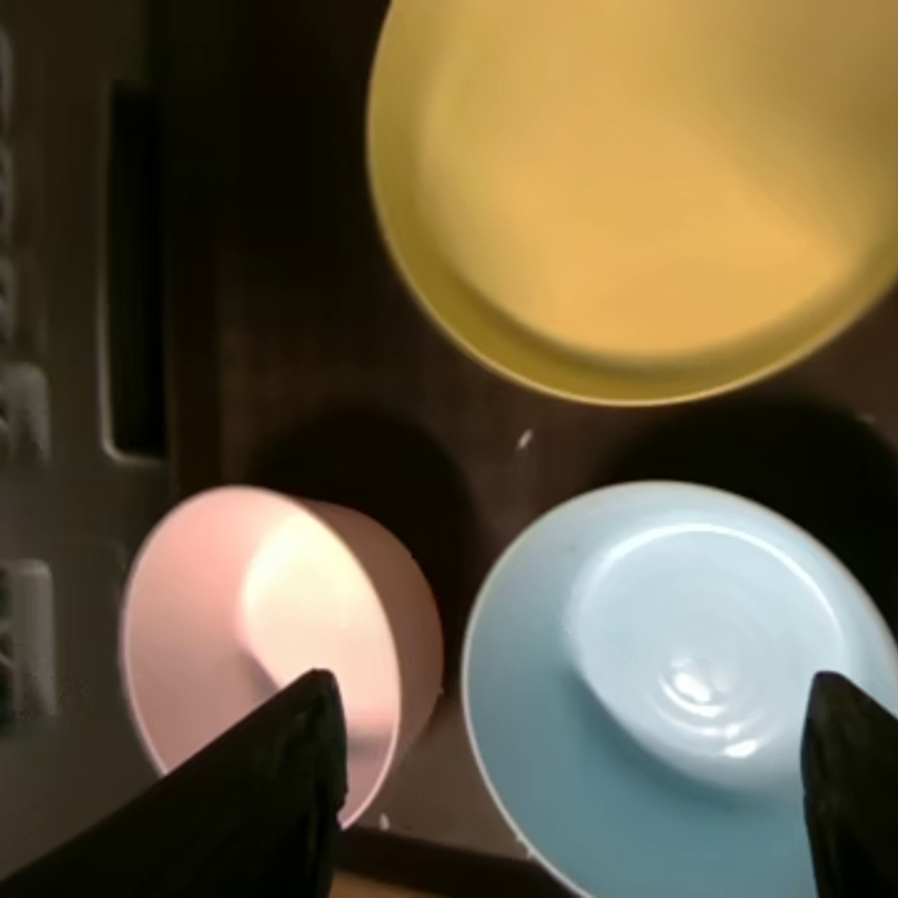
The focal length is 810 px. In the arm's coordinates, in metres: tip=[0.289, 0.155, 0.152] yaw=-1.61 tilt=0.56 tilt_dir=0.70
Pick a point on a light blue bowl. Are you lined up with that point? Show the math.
Light blue bowl: pixel (667, 612)
Spot straight below the gripper: (774, 556)
Gap right in the picture ≈ -0.033 m
Gap up in the picture ≈ -0.019 m
Picture right, in the arm's axes = (cos(yaw), sin(yaw)) = (cos(-1.61), sin(-1.61)) = (-0.039, -0.999)
Picture up, in the arm's axes = (-sin(yaw), cos(yaw)) = (0.999, -0.039)
Move = gap right × picture right + gap up × picture up = -0.033 × (-0.039, -0.999) + (-0.019) × (0.999, -0.039) = (-0.018, 0.034) m
Goal = tip + move = (0.289, 0.155) + (-0.018, 0.034) = (0.271, 0.189) m
Distance to move = √((-0.018)² + 0.034²) = 0.038 m
Lined up (within 0.02 m)? 0.038 ≥ 0.02, so no
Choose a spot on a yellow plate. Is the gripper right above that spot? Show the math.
Yellow plate: pixel (806, 98)
Spot straight below the gripper: (774, 556)
Gap right in the picture ≈ 0.008 m
Gap up in the picture ≈ 0.132 m
Picture right, in the arm's axes = (cos(yaw), sin(yaw)) = (cos(-1.61), sin(-1.61)) = (-0.039, -0.999)
Picture up, in the arm's axes = (-sin(yaw), cos(yaw)) = (0.999, -0.039)
Move = gap right × picture right + gap up × picture up = 0.008 × (-0.039, -0.999) + 0.132 × (0.999, -0.039) = (0.132, -0.013) m
Goal = tip + move = (0.289, 0.155) + (0.132, -0.013) = (0.421, 0.142) m
Distance to move = √(0.132² + (-0.013)²) = 0.133 m
Lined up (within 0.02 m)? 0.133 ≥ 0.02, so no
